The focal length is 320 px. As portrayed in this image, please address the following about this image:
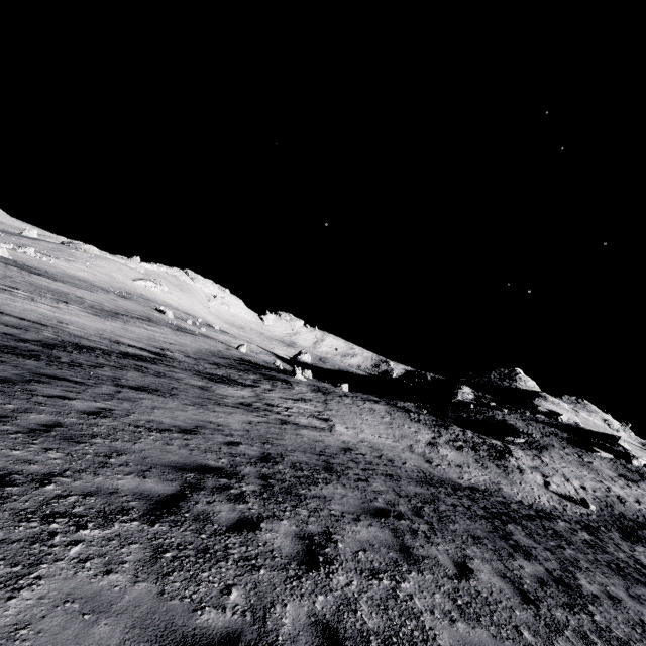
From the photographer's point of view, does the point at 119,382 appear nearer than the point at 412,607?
No

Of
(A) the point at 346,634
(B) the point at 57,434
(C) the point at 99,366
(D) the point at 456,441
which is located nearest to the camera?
(A) the point at 346,634

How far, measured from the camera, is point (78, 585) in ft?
9.09

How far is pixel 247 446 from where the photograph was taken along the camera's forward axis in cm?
900

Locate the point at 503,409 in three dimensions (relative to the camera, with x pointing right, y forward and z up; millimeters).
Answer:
(27734, 49719, -13284)

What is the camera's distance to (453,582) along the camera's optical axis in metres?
5.18

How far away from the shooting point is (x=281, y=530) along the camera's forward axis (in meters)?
4.96

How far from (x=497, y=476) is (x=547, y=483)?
182 inches

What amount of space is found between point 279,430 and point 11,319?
13.3 meters

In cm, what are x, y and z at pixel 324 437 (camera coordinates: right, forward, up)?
(7, 1484, -526)

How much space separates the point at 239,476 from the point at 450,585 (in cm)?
411

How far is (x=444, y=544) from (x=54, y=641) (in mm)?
6719

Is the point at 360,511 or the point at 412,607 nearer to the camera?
the point at 412,607

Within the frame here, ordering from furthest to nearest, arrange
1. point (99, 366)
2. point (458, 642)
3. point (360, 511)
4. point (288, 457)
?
point (99, 366), point (288, 457), point (360, 511), point (458, 642)

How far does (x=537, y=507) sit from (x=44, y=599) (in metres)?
20.2

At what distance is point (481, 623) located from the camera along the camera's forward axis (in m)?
4.32

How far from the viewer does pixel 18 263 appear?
4634 cm

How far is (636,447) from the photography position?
53469mm

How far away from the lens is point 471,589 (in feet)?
16.9

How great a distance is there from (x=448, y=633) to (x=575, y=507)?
2170cm

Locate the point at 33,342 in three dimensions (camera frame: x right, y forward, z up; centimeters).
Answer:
(-1086, 1212, -74)

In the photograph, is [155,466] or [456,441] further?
[456,441]

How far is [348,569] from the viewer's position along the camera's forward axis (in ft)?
14.8
